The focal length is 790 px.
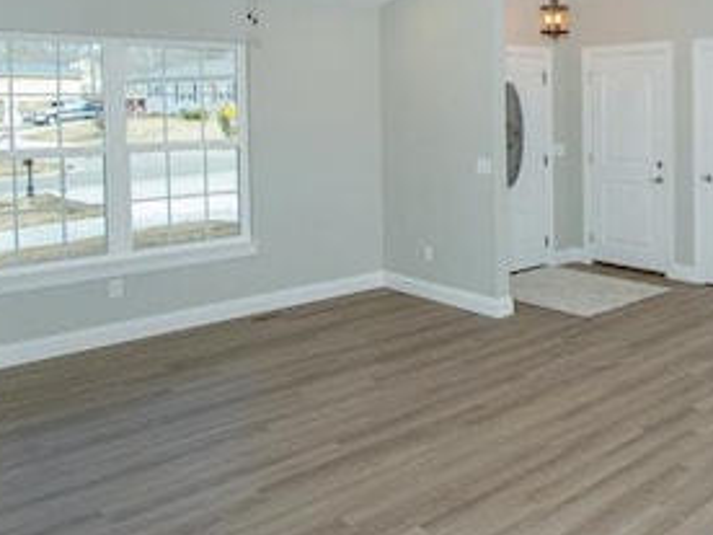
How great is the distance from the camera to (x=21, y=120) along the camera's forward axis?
221 inches

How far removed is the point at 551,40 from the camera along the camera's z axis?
24.2ft

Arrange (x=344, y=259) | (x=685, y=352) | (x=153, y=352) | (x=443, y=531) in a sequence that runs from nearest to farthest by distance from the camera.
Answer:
1. (x=443, y=531)
2. (x=685, y=352)
3. (x=153, y=352)
4. (x=344, y=259)

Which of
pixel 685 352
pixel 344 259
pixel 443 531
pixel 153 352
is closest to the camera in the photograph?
pixel 443 531

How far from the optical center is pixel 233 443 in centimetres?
414

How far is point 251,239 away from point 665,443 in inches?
150

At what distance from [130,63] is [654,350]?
13.6 ft

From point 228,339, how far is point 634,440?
3133 millimetres

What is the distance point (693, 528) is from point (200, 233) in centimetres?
445

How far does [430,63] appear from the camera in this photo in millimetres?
6251

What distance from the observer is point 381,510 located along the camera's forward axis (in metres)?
3.33

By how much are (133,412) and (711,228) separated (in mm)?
4674

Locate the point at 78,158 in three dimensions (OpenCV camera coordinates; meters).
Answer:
(-1.84, -0.77, 5.84)

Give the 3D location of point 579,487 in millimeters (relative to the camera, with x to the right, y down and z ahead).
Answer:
(947, 915, 3314)

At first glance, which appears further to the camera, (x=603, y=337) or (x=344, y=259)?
(x=344, y=259)

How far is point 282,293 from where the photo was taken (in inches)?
265

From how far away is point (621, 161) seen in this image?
7.12 m

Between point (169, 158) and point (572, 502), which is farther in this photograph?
point (169, 158)

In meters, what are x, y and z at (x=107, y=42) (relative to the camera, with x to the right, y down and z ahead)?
(-1.68, -1.58, 5.78)

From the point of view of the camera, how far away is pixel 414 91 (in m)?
6.49

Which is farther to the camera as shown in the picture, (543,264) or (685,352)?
(543,264)

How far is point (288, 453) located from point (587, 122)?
480cm

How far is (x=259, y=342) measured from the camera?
5.80 metres
